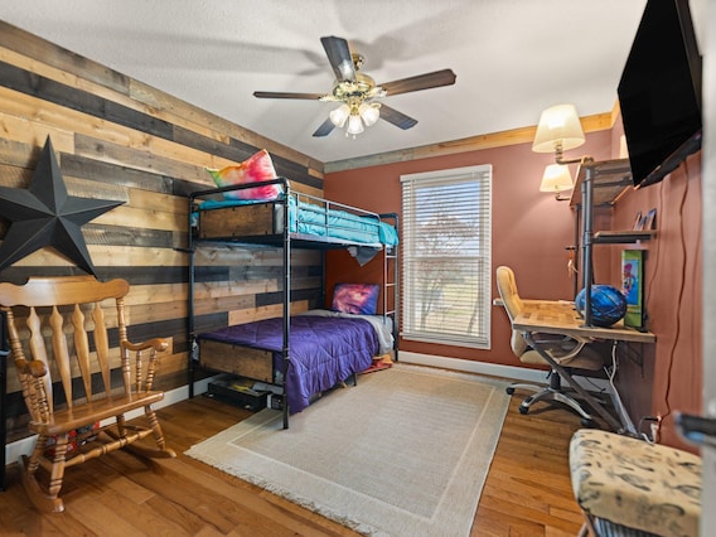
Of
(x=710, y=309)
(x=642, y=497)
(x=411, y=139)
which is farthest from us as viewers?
(x=411, y=139)

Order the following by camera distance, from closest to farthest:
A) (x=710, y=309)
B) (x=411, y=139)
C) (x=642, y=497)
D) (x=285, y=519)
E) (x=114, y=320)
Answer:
(x=710, y=309) < (x=642, y=497) < (x=285, y=519) < (x=114, y=320) < (x=411, y=139)

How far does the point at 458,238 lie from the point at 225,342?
252 centimetres

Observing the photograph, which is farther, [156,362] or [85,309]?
[156,362]

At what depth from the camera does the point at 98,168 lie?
2.19m

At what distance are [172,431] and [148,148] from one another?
6.69 feet

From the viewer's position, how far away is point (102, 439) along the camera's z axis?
203cm

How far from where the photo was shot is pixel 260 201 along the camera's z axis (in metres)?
2.33

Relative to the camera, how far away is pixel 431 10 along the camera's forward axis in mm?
1771

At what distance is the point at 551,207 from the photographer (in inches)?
126

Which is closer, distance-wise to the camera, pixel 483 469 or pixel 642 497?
pixel 642 497

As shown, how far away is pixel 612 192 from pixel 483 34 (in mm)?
1488

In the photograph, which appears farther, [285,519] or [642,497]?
[285,519]

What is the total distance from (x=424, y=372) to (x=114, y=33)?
11.7ft

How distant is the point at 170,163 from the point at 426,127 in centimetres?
232

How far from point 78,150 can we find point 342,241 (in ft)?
6.32

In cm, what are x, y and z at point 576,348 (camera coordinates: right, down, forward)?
(144, 53, 227)

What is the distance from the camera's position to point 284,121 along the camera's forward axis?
314 cm

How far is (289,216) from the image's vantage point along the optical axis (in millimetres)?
2312

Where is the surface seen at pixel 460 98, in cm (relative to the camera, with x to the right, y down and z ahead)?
(82, -136, 272)

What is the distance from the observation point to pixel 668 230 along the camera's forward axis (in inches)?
62.0

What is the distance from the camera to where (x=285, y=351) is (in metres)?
2.26

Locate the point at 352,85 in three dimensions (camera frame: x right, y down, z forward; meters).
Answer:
(-0.04, -1.10, 2.03)
